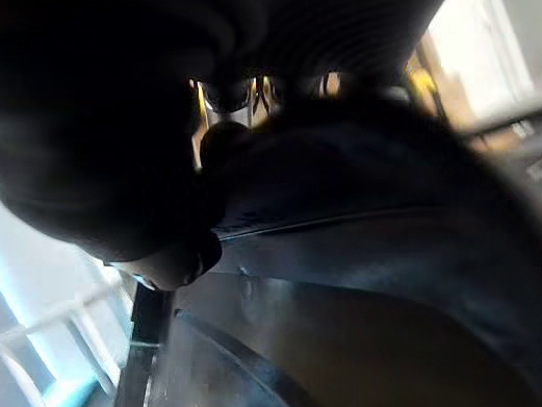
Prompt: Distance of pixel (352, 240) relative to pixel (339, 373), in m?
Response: They're about 0.039 m apart.

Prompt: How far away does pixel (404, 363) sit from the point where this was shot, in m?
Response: 0.077 m from the camera.

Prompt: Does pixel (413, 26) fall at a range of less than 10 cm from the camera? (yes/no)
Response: Yes

